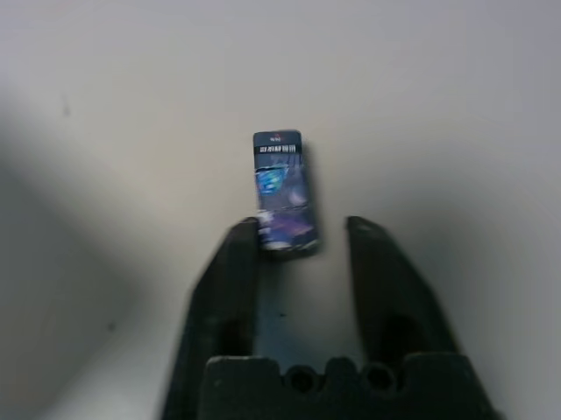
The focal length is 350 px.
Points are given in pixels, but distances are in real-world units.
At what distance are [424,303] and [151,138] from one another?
10.0 centimetres

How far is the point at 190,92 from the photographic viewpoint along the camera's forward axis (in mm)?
124

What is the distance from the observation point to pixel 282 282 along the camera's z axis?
0.361 feet

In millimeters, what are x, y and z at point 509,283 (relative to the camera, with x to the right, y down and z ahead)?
(75, 24, 110)

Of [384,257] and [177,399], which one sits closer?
[177,399]

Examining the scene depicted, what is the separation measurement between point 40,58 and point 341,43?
0.378ft

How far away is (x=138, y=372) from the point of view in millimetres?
105

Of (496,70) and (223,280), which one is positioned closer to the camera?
(223,280)

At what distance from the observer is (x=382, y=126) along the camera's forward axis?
0.121m

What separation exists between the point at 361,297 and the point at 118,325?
75 mm

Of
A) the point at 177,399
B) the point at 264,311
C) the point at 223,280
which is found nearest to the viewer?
the point at 177,399

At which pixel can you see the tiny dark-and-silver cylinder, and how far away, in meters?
(282, 188), 0.102 meters

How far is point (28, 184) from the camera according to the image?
119 mm

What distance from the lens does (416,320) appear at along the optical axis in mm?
70

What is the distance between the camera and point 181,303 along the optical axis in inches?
4.28

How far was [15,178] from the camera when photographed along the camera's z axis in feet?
0.394

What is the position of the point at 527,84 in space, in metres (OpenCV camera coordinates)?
(0.091, -0.046, 0.124)

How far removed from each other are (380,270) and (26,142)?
0.421ft
